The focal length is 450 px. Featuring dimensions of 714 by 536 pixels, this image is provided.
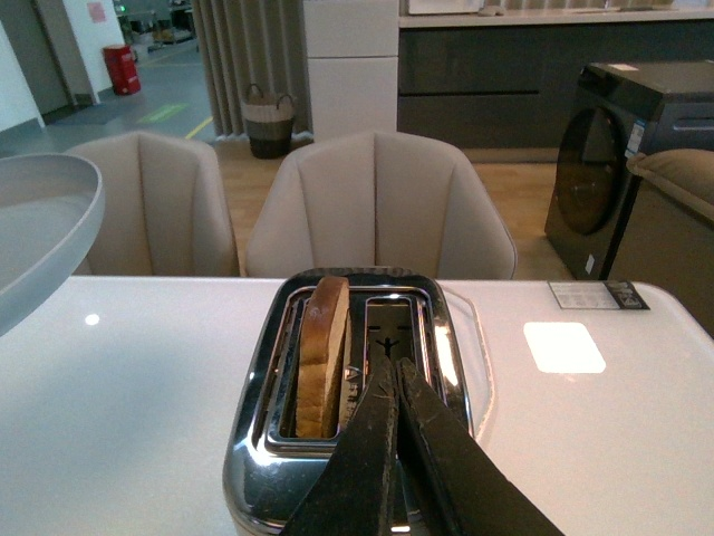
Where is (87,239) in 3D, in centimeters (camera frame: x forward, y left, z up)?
(23.3, 14.2, 1.8)

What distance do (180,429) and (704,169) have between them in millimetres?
1508

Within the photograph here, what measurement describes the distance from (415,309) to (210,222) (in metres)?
0.622

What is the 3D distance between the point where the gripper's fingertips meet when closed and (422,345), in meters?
0.244

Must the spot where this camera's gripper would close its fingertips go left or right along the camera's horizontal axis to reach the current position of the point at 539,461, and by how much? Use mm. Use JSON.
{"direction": "right", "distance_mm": 187}

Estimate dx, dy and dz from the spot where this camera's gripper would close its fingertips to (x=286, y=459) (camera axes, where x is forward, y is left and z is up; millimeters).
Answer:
(160, 49, -87)

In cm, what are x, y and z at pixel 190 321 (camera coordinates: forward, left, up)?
(68.7, 25.8, -7.5)

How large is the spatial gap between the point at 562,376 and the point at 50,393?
658 mm

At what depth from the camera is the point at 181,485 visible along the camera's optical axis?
0.455 meters

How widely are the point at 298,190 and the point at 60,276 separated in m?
0.653

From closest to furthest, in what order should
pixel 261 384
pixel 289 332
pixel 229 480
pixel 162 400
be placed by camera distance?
pixel 229 480 → pixel 261 384 → pixel 289 332 → pixel 162 400

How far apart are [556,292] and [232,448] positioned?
609 mm

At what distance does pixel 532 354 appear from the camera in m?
0.606

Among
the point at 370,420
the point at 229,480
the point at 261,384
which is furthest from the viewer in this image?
the point at 261,384

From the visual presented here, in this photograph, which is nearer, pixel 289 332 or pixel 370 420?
pixel 370 420

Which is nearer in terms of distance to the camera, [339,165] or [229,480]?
[229,480]

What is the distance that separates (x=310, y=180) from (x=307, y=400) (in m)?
0.620

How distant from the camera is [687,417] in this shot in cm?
51.7

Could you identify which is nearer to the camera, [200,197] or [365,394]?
[365,394]

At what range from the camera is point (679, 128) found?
58.15 inches

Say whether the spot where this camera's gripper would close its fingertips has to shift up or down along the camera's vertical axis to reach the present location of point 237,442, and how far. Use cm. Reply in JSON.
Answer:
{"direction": "down", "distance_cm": 8.2}

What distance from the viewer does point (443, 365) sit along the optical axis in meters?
0.319

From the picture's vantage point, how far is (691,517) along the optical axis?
422 millimetres

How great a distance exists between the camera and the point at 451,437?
7.4 centimetres

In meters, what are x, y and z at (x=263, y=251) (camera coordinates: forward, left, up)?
(0.811, 0.170, 0.039)

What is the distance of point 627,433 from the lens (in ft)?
1.637

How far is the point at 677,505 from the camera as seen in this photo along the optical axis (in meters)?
0.431
